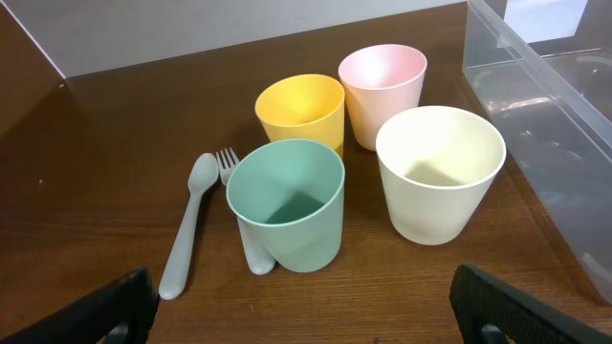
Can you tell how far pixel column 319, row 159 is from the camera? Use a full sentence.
The camera is separated from pixel column 319, row 159 by 223 millimetres.
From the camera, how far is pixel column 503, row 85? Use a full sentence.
The camera sees pixel column 503, row 85 at a depth of 294 millimetres.
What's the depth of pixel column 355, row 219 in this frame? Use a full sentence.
Pixel column 355, row 219 sits 270 millimetres from the camera.
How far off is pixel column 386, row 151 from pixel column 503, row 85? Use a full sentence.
As the crow flies, pixel column 503, row 85 to pixel column 386, row 151 is 166 millimetres.
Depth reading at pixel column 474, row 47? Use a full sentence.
The distance between the lens and pixel column 474, row 47 is 340 millimetres.
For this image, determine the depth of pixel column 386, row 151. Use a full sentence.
The estimated depth of pixel column 386, row 151 from the camera is 219 millimetres.
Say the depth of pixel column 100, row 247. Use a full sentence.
In camera coordinates, pixel column 100, row 247 has a depth of 302 millimetres.
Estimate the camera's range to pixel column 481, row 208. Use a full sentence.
The scene depth at pixel column 481, row 208 is 253 millimetres.
